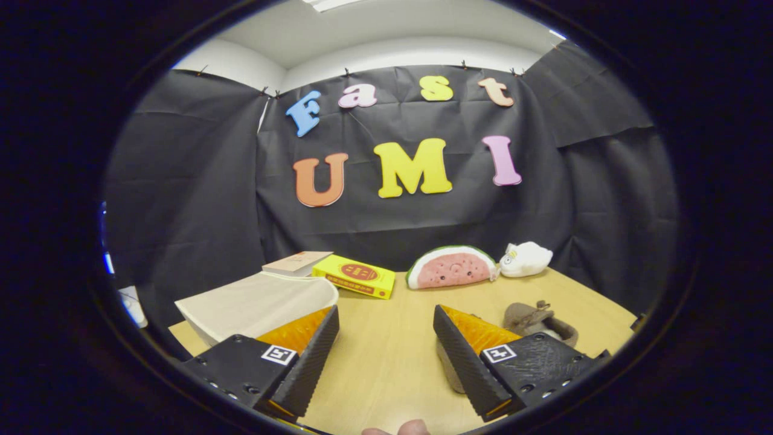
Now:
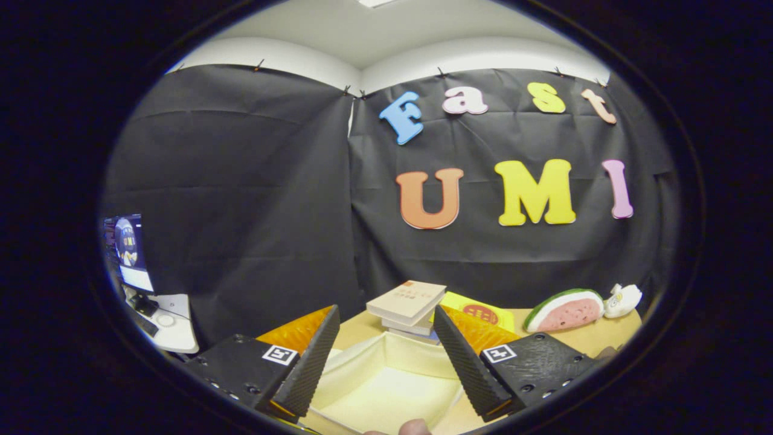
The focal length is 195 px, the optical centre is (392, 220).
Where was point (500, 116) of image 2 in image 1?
[386, 107]
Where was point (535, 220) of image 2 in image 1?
[411, 191]
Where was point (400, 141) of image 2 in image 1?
[299, 134]
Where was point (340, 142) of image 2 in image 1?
[250, 137]
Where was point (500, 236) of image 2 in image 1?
[383, 208]
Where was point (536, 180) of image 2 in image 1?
[411, 157]
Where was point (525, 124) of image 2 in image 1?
[407, 112]
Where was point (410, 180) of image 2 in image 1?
[305, 166]
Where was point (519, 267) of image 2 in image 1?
[401, 234]
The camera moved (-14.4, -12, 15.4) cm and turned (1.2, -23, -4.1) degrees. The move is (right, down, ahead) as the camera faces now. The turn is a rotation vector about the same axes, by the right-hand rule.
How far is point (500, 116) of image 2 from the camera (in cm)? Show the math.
Same point in image 1: (386, 107)
Lens distortion: too large to triangulate
Depth ≈ 69.3 cm
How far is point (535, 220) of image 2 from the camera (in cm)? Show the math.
Same point in image 1: (411, 191)
Lens distortion: too large to triangulate
Depth ≈ 65.3 cm
